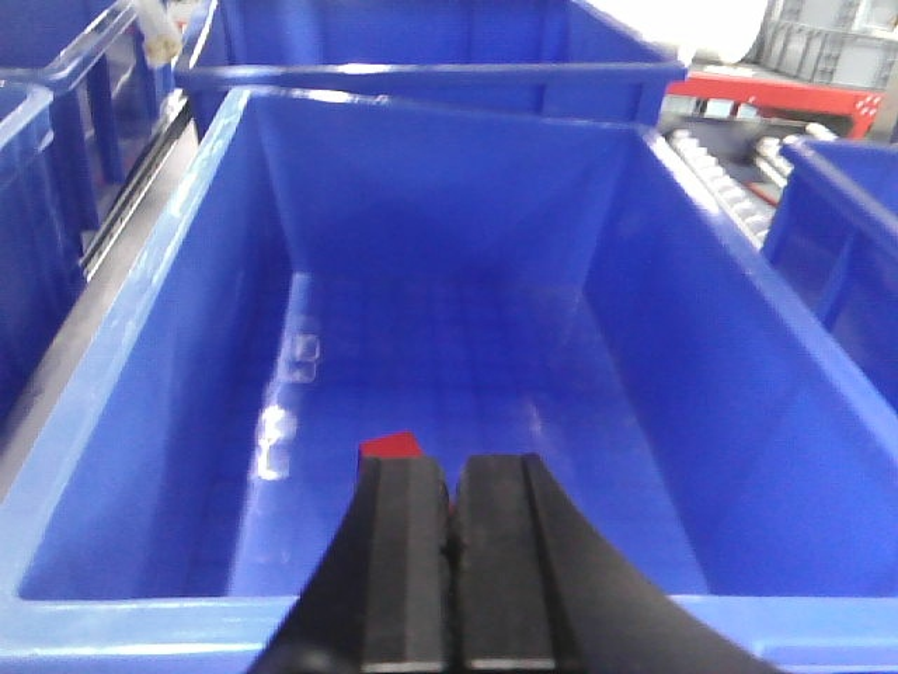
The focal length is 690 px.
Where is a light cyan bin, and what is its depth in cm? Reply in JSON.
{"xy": [357, 273], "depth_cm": 66.1}
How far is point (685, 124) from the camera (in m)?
1.103
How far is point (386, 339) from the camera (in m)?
0.589
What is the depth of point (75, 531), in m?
0.240
